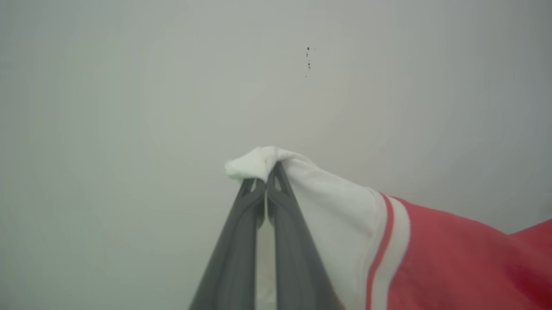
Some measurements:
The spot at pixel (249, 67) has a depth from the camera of 40.9 centimeters.
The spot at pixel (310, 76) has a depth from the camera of 42.9 centimeters.
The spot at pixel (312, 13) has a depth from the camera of 40.1 centimeters.
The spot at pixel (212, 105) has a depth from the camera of 41.7 centimeters.
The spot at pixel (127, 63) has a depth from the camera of 37.5 centimeters.
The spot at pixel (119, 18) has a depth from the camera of 35.4 centimeters.
